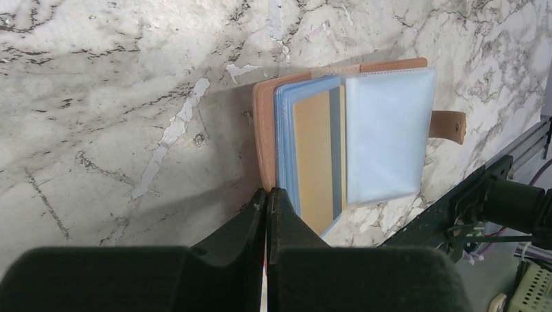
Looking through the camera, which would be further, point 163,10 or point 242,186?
point 242,186

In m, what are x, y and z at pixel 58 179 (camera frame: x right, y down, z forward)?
(-0.083, 0.009, 0.116)

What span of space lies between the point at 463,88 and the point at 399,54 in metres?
0.14

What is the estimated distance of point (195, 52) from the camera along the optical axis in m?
0.14

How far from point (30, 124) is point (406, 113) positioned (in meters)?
0.20

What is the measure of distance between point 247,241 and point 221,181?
81 mm

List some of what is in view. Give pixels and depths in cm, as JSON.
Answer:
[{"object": "strap", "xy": [448, 124], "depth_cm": 22.4}, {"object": "gold-brown card", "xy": [316, 160], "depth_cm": 17.2}]

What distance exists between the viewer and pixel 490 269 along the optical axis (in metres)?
0.55

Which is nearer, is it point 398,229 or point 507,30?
point 398,229

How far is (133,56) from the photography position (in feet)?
0.40

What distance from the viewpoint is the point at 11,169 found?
10.7 cm

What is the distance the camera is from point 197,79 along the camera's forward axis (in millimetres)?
140

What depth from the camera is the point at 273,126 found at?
14.7 cm

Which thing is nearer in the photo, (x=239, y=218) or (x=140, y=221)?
(x=239, y=218)

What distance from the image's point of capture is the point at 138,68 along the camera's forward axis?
12.4cm

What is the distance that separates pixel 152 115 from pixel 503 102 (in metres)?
0.46

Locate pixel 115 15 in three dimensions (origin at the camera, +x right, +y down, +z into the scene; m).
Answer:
(-0.061, -0.054, 0.116)

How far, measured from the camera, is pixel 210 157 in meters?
0.15
